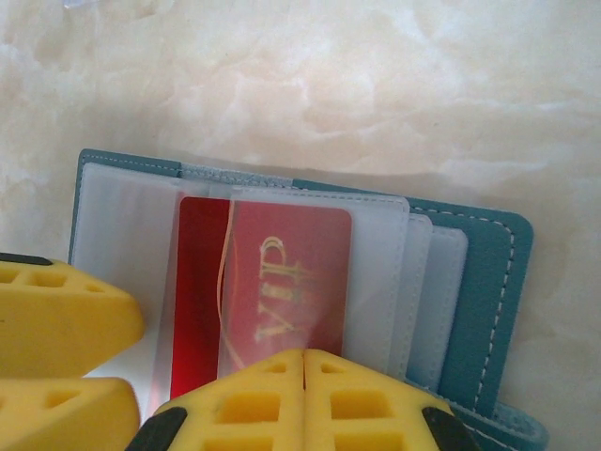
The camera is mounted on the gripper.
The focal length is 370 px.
<question>Which of pixel <425, 419> or the red plastic credit card near <283, 272> is the shorter distance from the camera?</question>
<answer>Pixel <425, 419>.</answer>
<question>From the camera, how far is pixel <573, 218>? A rough figure will do.</question>
<answer>Approximately 7 centimeters.</answer>
<question>I need to know which is nearer the camera, pixel <513, 196> or pixel <238, 363>.</question>
<answer>Pixel <513, 196>.</answer>
<question>Need to know if pixel <457, 58> is further from the camera than pixel <117, 246>. Yes or no?</question>
<answer>No.</answer>
<question>So how far away from us is pixel <535, 108> in this picture? A rough figure will do.</question>
<answer>Approximately 8 centimeters.</answer>
<question>I need the actual distance from the red plastic credit card near <283, 272> to pixel <573, 218>, not the on-screen one. A rough figure will do.</question>
<answer>Approximately 6 centimeters.</answer>
<question>Straight-line distance, pixel <117, 246> to pixel <238, 363>? A rough figure will do.</question>
<answer>Approximately 7 centimeters.</answer>
